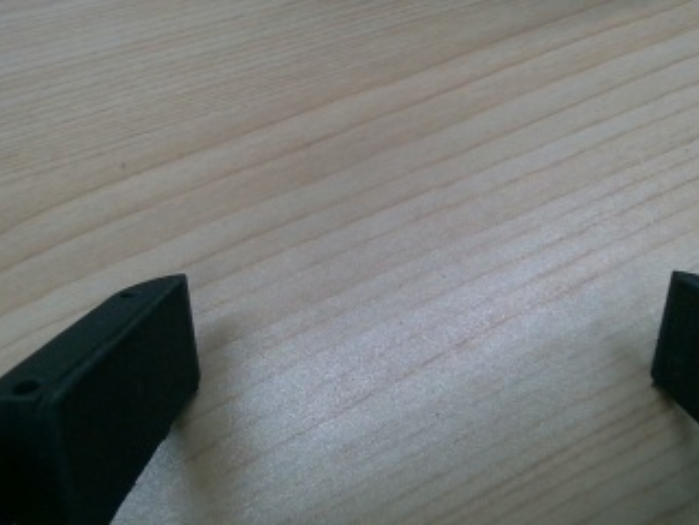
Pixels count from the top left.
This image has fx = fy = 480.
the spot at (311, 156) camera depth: 6.4 inches
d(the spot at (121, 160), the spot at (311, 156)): 2.6 inches
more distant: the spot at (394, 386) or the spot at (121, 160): the spot at (121, 160)
